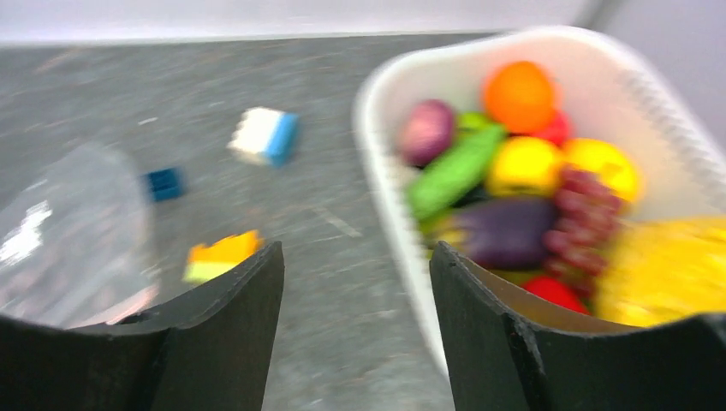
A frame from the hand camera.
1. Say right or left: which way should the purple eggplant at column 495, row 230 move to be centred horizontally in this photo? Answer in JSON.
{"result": "left"}
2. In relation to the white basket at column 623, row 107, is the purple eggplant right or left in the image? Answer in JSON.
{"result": "left"}
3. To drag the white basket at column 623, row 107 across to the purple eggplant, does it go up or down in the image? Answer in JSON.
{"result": "down"}
